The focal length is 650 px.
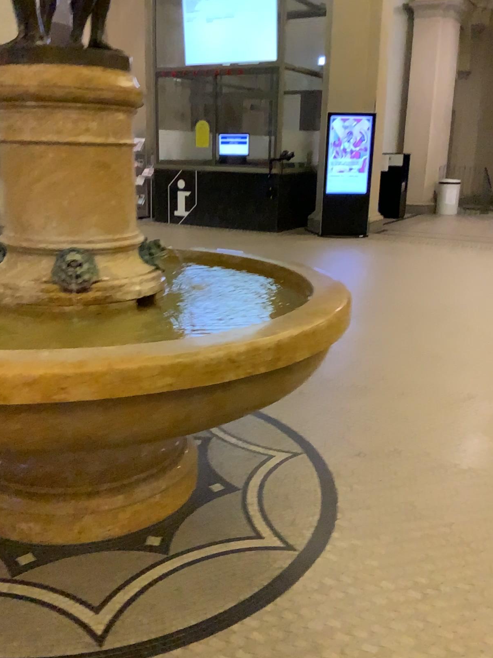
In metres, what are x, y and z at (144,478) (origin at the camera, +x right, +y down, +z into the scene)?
(-0.35, 0.51, 2.24)

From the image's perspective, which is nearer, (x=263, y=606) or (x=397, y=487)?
(x=263, y=606)

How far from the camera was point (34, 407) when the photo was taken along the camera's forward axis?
4.74ft

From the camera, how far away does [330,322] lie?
5.98 ft

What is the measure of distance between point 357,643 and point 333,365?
224 centimetres

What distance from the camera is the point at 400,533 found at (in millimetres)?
2216

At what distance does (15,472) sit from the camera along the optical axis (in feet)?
7.13

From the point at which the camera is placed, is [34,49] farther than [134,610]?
Yes

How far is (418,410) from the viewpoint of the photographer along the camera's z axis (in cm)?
324

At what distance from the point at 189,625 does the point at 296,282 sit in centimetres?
131

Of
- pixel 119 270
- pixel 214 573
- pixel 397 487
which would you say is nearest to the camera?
pixel 214 573

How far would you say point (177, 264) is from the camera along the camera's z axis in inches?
99.9

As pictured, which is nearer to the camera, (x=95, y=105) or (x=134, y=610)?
(x=134, y=610)

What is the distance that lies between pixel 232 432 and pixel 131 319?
98 cm

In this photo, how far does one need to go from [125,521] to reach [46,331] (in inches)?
26.8

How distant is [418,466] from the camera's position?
2.69 meters

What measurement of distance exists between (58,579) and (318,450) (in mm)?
1253

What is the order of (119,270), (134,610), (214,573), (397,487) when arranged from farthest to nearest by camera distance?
(397,487) → (119,270) → (214,573) → (134,610)

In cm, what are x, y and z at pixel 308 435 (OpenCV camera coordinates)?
(28, 48, 295)

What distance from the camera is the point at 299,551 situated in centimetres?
209

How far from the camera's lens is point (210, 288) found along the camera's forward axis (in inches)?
95.9

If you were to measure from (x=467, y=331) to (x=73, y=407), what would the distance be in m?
3.67

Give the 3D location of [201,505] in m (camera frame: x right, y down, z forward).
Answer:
(-0.16, 0.64, 2.35)
